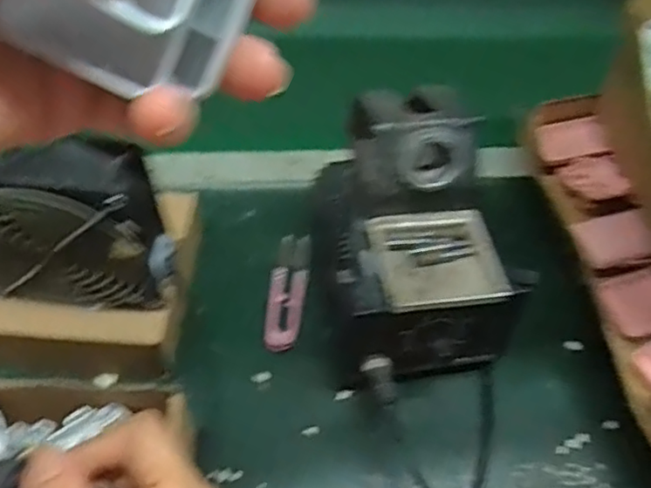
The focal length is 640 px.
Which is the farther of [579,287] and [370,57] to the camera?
[370,57]

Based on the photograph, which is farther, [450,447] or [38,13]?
[450,447]

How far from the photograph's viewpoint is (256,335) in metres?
0.475

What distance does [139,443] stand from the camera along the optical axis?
264mm

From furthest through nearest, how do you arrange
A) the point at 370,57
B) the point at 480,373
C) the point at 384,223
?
the point at 370,57 > the point at 480,373 > the point at 384,223

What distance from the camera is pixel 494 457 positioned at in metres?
0.431

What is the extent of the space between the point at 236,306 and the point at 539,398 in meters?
0.232

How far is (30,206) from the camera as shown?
1.127 ft

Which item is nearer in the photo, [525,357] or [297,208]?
[525,357]

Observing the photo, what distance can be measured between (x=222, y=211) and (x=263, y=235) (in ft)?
0.132

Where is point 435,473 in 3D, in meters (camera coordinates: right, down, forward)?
(0.072, 0.151, 0.421)

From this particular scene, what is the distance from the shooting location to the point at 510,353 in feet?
1.568

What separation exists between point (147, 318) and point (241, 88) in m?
0.309

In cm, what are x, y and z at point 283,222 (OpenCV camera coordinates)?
(-3.5, -1.8, 53.5)

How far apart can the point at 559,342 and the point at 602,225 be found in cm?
10.5

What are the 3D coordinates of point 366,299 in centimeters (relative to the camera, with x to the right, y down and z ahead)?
(2.5, 3.3, 38.5)

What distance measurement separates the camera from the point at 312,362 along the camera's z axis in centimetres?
46.8

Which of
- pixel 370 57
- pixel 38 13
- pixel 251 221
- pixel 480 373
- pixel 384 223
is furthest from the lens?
pixel 370 57

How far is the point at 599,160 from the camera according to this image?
1.847ft

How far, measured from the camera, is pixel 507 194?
53.1 cm

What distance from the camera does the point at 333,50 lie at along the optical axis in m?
0.643

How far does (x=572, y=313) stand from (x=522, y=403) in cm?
8.8

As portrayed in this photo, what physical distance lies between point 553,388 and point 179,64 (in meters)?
0.395
